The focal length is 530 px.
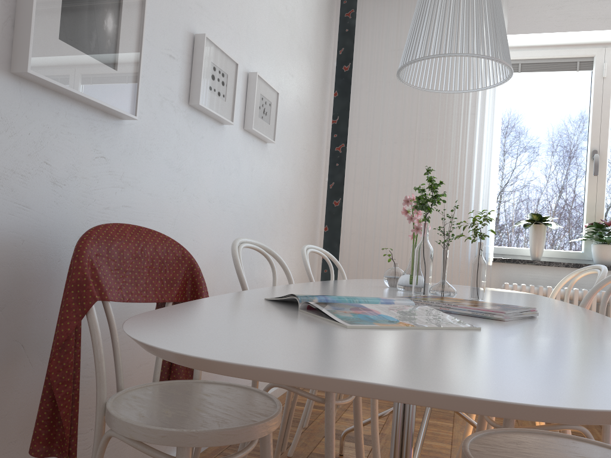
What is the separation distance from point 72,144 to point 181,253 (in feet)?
1.37

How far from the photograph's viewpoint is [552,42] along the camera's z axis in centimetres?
365

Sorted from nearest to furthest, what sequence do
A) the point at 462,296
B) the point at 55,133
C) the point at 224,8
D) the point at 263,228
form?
the point at 55,133, the point at 462,296, the point at 224,8, the point at 263,228

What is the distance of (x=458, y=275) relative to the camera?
3.54 meters

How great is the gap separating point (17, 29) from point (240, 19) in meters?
1.31

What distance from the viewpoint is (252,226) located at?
2.68 metres

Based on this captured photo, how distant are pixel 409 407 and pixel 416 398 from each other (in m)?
0.58

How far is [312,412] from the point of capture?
2927 millimetres

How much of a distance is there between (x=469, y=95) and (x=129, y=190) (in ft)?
8.69

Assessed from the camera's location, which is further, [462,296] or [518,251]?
[518,251]

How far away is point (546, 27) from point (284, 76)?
186cm

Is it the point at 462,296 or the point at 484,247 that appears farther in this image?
the point at 484,247

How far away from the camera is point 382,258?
3.69 metres

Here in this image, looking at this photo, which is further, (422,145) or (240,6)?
(422,145)

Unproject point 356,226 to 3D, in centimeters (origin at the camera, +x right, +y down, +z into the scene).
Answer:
(36, -8, 375)

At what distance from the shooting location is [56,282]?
1.42 m

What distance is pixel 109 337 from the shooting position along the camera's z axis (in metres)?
1.65

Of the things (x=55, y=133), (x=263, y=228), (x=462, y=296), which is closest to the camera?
(x=55, y=133)

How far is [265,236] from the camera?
2.85 metres

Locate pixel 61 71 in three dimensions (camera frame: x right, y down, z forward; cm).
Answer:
(-61, -42, 133)

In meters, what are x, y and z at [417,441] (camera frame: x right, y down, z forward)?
(0.32, 0.59, 1.53)

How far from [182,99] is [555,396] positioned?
1.76 m

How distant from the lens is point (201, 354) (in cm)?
55
